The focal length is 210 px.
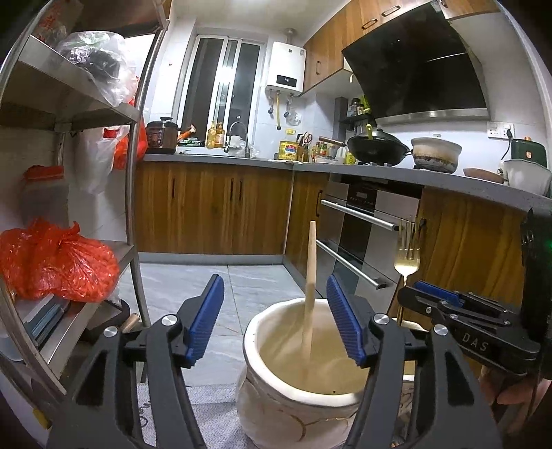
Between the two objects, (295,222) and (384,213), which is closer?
(384,213)

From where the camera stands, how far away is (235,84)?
1.80 m

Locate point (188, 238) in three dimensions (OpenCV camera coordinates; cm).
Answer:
(-60.0, 7.9, 141.6)

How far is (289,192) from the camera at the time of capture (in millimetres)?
1536

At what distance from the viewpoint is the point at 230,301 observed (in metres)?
1.14

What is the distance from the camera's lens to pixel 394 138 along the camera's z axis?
92.3 cm

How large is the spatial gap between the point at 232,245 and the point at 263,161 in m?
0.63

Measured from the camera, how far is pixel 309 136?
5.853 feet

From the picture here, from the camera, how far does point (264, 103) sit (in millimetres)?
1812

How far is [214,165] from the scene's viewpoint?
1334 millimetres

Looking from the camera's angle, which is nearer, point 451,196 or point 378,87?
point 451,196

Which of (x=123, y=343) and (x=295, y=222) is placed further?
(x=295, y=222)

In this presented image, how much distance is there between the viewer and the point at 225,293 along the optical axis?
121.9 cm

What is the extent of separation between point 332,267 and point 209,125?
1703 millimetres

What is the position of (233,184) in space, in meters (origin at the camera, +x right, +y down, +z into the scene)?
(-0.274, -0.283, 1.408)

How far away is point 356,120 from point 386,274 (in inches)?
54.03

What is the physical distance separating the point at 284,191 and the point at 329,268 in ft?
2.35

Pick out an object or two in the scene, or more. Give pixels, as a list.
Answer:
- wooden stick (309, 280)
- larger jar (304, 387)
